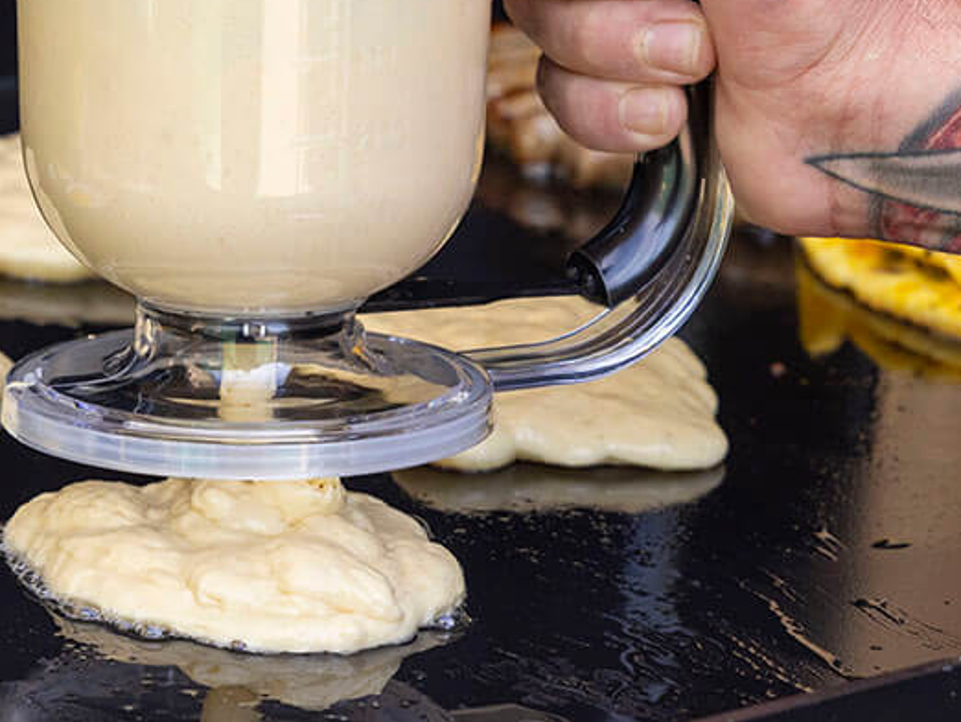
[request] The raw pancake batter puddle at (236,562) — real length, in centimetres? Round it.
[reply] 10 centimetres.
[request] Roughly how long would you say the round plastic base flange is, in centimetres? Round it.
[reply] 10 centimetres.
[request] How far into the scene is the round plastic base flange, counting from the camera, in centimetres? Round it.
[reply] 79 centimetres.
